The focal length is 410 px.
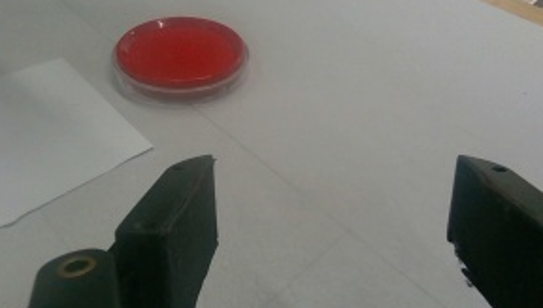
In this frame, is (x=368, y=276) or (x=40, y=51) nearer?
(x=368, y=276)

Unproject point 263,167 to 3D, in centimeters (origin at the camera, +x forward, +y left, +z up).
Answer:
(20.5, 0.4, -0.7)

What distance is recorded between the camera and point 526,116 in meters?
0.248

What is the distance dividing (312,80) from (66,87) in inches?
5.65

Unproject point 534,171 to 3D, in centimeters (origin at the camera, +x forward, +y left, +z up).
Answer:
(21.4, -14.4, -0.9)

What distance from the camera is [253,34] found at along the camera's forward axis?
0.297m

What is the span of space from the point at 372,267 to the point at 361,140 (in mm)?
78

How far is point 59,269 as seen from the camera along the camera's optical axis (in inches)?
2.58

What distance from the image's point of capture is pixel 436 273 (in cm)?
16.7

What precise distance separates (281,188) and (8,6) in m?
0.251

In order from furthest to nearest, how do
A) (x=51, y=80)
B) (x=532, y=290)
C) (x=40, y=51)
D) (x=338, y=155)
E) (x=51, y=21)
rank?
(x=51, y=21)
(x=40, y=51)
(x=51, y=80)
(x=338, y=155)
(x=532, y=290)

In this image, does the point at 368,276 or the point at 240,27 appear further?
the point at 240,27

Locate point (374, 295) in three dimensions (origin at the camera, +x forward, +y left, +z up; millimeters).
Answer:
(158, -41, -56)

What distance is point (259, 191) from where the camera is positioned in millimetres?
194

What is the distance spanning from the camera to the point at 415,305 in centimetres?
15.6

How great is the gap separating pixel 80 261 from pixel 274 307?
10.0 centimetres

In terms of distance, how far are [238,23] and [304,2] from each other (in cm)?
6.7

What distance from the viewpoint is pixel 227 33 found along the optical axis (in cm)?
26.6

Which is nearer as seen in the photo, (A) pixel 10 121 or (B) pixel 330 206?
(B) pixel 330 206

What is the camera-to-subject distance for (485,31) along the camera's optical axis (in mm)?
324

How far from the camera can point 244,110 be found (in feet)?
0.772

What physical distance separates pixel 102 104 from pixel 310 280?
150 mm

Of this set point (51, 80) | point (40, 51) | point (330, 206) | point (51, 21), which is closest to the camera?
point (330, 206)
